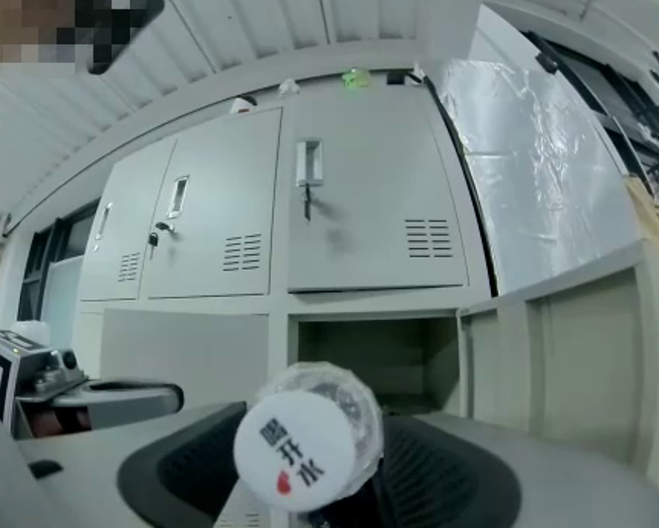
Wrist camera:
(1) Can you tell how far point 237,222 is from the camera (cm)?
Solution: 38.3
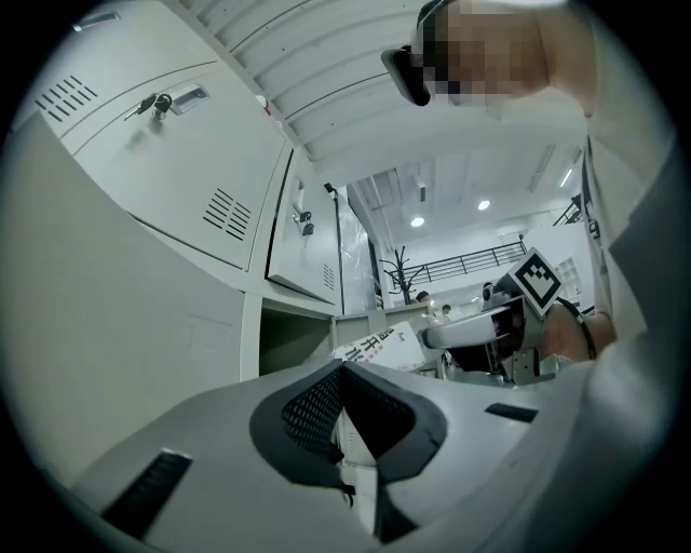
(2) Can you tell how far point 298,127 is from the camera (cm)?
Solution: 106.6
